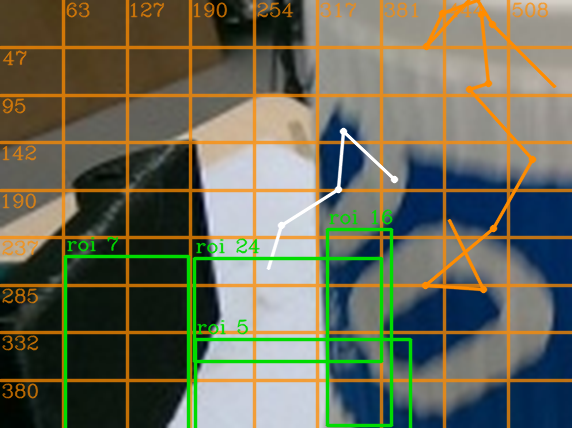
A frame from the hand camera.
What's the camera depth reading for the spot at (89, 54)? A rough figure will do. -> 2.1 m
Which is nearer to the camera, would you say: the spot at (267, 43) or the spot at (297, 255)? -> the spot at (297, 255)
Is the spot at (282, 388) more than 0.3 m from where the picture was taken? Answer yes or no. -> yes
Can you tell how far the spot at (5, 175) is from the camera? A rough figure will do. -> 2.0 m
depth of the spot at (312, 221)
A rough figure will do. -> 0.7 m
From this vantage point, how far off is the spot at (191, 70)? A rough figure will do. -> 2.3 m
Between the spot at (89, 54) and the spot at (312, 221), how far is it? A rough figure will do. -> 1.6 m
